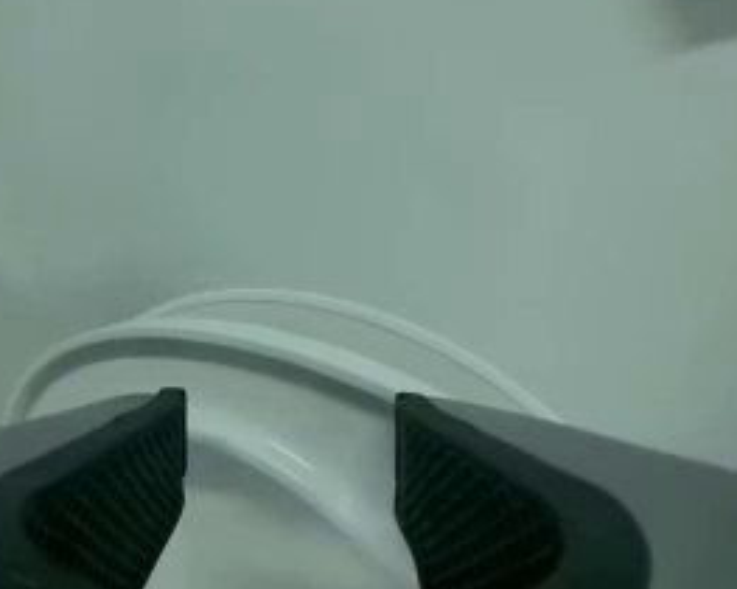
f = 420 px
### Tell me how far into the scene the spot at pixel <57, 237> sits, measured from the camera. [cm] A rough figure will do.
61 cm

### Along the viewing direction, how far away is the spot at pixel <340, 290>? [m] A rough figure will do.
0.53 m

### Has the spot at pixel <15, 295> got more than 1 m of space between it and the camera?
no

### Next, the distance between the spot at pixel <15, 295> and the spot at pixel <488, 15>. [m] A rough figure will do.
0.89 m

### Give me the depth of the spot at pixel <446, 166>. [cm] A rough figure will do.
43 cm

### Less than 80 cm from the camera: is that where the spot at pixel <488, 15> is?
yes

